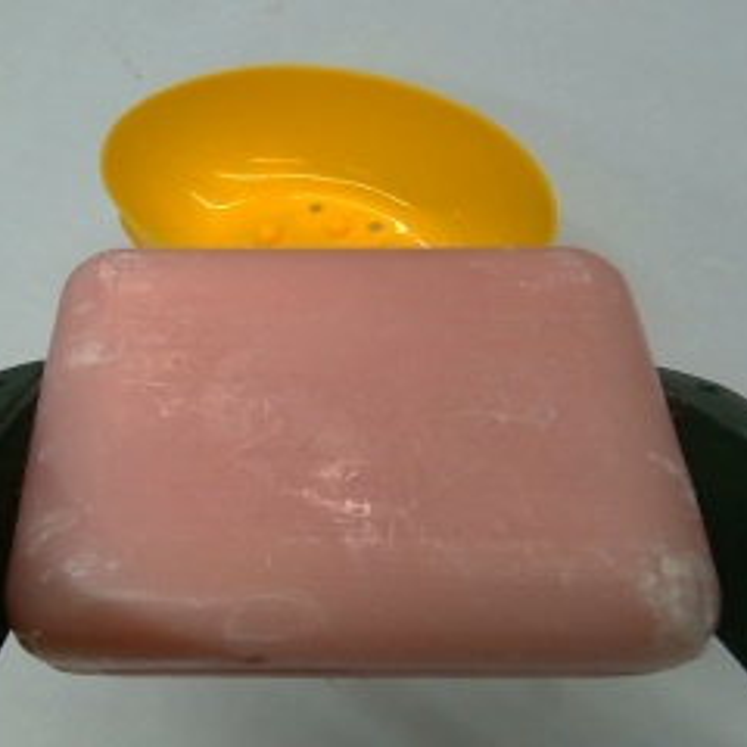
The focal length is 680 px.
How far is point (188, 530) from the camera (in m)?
0.067
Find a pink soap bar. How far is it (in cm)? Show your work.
Location: (359, 487)
Opposite edges: (32, 462), (683, 462)
Size in the image = 683 - 32 = 651 px
True size ≈ 6.9 cm
Depth = focal length * true size / size in the image = 680 * 6.9 / 651 = 7.2 cm
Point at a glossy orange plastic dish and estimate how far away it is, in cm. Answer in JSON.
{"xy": [281, 157], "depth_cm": 20.8}
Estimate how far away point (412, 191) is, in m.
0.196
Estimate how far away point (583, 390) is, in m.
0.074
